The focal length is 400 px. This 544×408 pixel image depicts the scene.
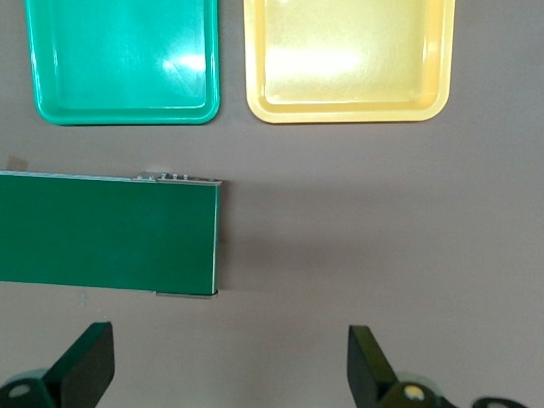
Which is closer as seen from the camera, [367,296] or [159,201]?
[159,201]

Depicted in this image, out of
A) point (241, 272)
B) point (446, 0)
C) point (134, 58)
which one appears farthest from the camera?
point (241, 272)

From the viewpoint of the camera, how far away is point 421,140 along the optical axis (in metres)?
0.559

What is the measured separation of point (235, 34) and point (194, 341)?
459 mm

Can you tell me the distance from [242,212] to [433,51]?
0.339 m

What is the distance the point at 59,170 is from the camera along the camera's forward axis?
1.876ft

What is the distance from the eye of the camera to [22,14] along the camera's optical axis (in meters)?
0.524

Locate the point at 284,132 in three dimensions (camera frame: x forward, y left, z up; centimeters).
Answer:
(55.7, -1.8, 10.0)

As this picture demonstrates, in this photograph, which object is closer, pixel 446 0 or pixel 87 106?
pixel 446 0

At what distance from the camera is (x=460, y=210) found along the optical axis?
0.579m

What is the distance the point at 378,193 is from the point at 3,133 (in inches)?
21.51

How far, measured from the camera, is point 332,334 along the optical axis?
2.040 ft

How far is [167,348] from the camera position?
2.065 feet

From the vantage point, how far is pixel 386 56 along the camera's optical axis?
53.6 cm

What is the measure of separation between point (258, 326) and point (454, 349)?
0.997ft

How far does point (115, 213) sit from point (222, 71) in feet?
0.780

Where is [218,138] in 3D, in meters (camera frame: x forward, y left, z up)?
(0.560, 0.075, 0.092)

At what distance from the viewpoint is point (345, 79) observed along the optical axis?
1.780ft

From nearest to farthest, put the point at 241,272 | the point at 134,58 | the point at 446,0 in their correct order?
the point at 446,0, the point at 134,58, the point at 241,272

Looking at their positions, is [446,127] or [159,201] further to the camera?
[446,127]

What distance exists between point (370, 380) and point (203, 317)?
0.530m

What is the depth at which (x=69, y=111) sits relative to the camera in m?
0.549

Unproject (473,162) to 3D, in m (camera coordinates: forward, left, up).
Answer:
(0.565, -0.282, 0.058)
